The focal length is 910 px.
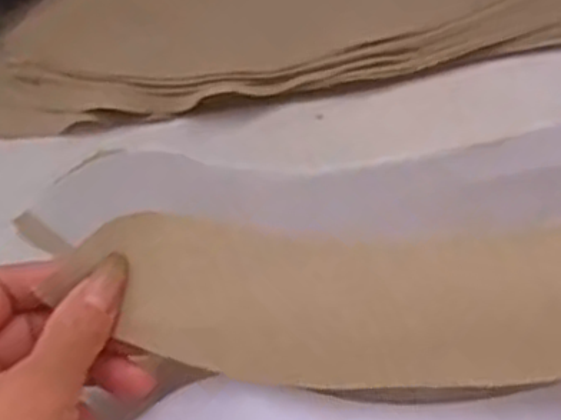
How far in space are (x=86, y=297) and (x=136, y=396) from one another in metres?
0.042

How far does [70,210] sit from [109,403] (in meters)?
0.094

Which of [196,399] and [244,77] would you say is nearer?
[196,399]

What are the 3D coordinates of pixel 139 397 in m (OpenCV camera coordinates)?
(-0.049, 0.067, 0.346)

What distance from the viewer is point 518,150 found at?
14.77 inches

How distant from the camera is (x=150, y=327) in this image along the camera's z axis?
13.47 inches

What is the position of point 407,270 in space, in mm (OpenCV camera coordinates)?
(45, 22, 322)

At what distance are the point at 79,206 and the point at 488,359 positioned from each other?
18.9 cm

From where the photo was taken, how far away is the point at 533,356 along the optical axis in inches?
12.07

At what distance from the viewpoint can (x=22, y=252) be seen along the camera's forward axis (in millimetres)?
406

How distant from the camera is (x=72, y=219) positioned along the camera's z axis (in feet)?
1.325

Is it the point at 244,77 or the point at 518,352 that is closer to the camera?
the point at 518,352

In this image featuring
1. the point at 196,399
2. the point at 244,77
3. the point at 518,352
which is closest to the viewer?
the point at 518,352

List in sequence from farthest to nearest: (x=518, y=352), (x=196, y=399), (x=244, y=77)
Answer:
(x=244, y=77), (x=196, y=399), (x=518, y=352)

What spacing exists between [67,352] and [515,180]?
7.14 inches

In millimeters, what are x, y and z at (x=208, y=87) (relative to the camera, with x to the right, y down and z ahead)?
(-30, -53, 400)

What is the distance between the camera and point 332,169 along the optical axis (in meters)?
0.386

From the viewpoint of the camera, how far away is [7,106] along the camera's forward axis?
1.392 ft

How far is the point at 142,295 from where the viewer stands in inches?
13.57

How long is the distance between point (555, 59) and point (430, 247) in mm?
119

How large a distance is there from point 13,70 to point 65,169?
2.15 inches

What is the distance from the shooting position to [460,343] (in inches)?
12.41
